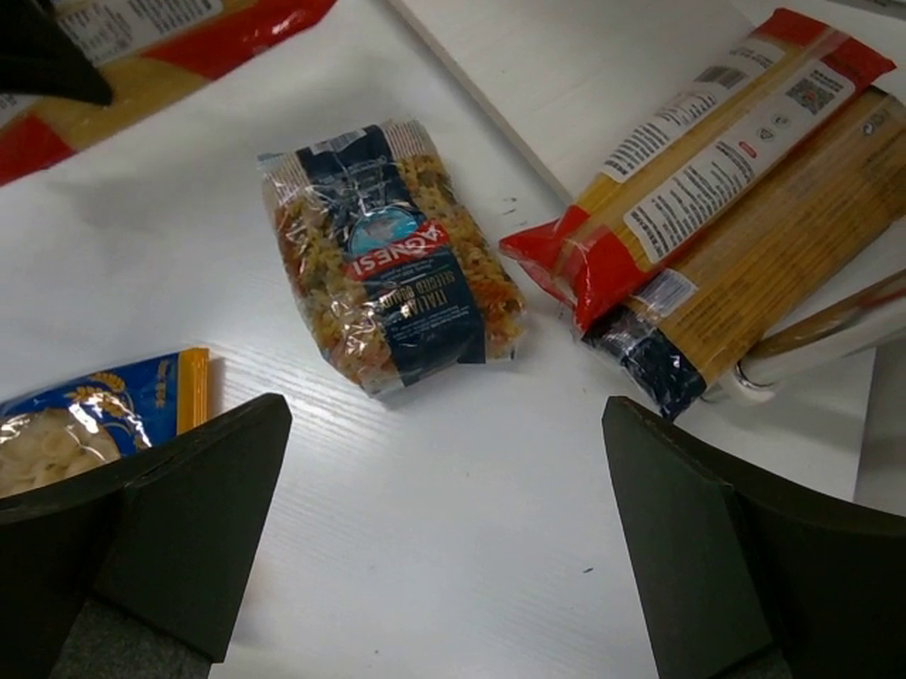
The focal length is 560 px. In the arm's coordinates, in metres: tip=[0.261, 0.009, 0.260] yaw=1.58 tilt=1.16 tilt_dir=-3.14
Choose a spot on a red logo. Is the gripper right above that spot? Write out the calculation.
Red logo: at (416, 246)
Going straight down, the gripper lands at: (457, 465)
Error right in the picture ≈ -0.027 m
Error up in the picture ≈ 0.135 m
Picture right, in the arm's axes = (cos(yaw), sin(yaw)) = (cos(1.58), sin(1.58)) = (-0.009, 1.000)
Picture up, in the arm's axes = (-sin(yaw), cos(yaw)) = (-1.000, -0.009)
Move = error right × picture right + error up × picture up = -0.027 × (-0.009, 1.000) + 0.135 × (-1.000, -0.009) = (-0.135, -0.028) m
New position = tip + move = (0.261, 0.009) + (-0.135, -0.028) = (0.126, -0.019) m
Distance to move = √((-0.135)² + (-0.028)²) = 0.138 m
Lined up (within 0.02 m)? 0.138 ≥ 0.02, so no
